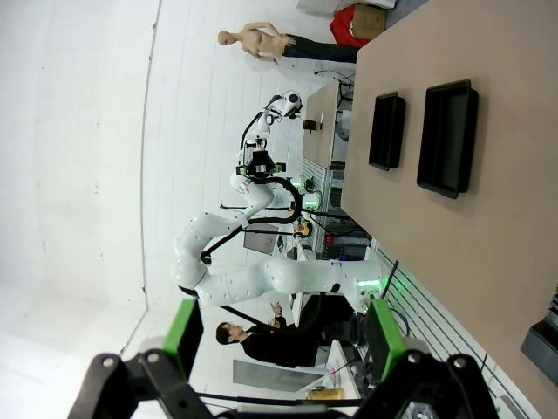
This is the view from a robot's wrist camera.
What is the depth value of the spot at pixel x=184, y=191?
1. 20.26 meters 2. 11.18 meters 3. 6.17 meters 4. 3.41 meters
4. 3.41 meters
Which has the larger depth value, the spot at pixel x=213, y=187 or the spot at pixel x=393, y=281?
1. the spot at pixel x=213, y=187 2. the spot at pixel x=393, y=281
1. the spot at pixel x=213, y=187
Please report the distance between the lens and the spot at pixel x=234, y=85.
1. 1.11 meters 2. 1.88 meters 3. 3.19 meters 4. 0.66 meters
3. 3.19 meters
Now find how far the spot at pixel x=184, y=191 is from the spot at pixel x=105, y=41.
1. 2.08 meters 2. 0.80 meters 3. 0.50 meters 4. 1.29 meters
1. 2.08 meters
How far does the camera sit from the spot at pixel x=195, y=163?
1. 3.35 meters 2. 7.18 meters 3. 4.90 meters
1. 3.35 meters
What is the distance between the camera and the spot at pixel x=105, y=41?
1. 2.83 meters 2. 1.02 meters 3. 4.70 meters 4. 1.70 meters
1. 2.83 meters
Need depth of the spot at pixel x=41, y=60 from the camera.
1. 1.95 meters 2. 2.74 meters
2. 2.74 meters
